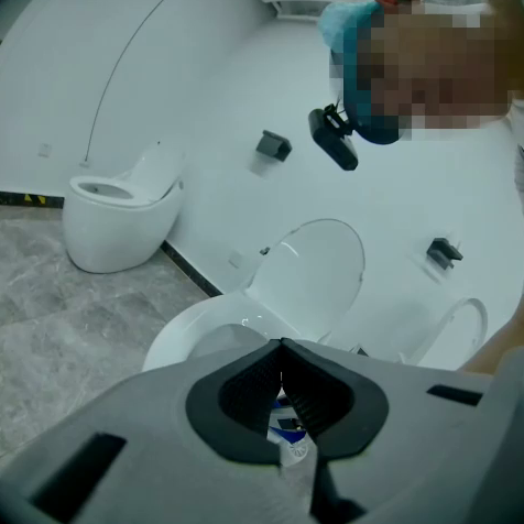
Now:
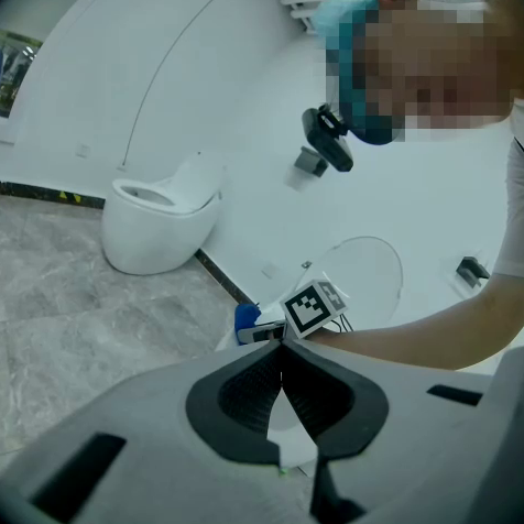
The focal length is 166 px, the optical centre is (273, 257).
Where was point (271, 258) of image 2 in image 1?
[237, 246]
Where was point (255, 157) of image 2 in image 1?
[219, 144]
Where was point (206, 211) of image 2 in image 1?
[166, 202]
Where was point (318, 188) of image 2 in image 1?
[281, 173]
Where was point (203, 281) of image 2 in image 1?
[170, 275]
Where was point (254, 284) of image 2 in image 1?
[222, 274]
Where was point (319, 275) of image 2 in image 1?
[277, 261]
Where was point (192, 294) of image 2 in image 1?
[158, 289]
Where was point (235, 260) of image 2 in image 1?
[201, 251]
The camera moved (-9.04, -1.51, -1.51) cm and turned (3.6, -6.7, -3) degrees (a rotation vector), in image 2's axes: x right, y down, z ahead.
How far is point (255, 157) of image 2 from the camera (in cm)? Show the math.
Match in image 1: (219, 144)
Lens distortion: too large to triangulate
Depth ≈ 110.9 cm
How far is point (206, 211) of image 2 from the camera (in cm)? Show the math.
Match in image 1: (166, 202)
Lens distortion: too large to triangulate
Depth ≈ 89.7 cm
